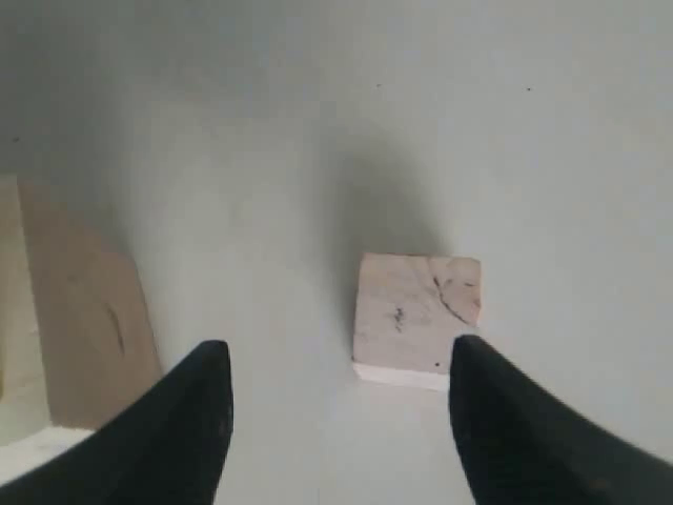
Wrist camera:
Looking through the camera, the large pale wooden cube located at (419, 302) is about 0.17 metres away.
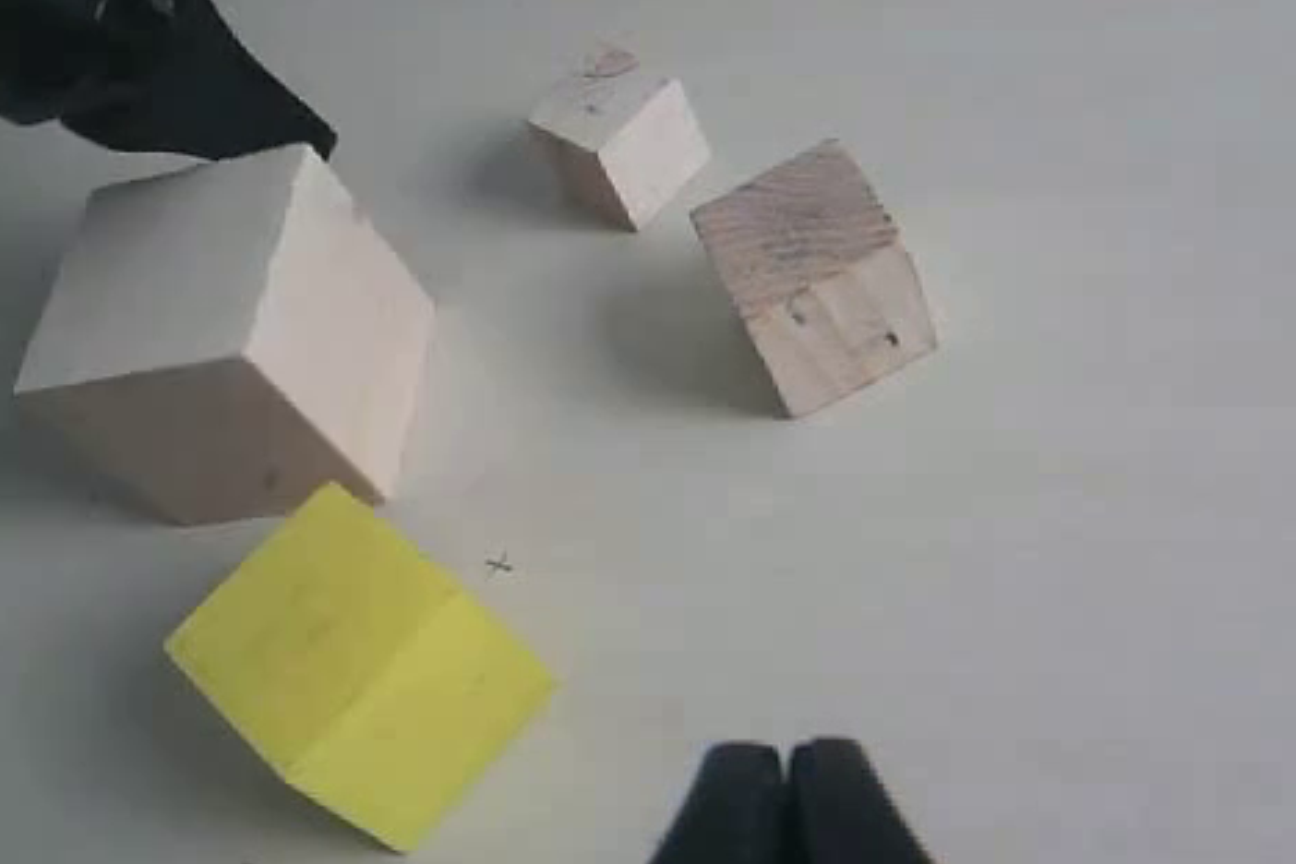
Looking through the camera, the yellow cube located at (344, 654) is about 0.33 metres away.
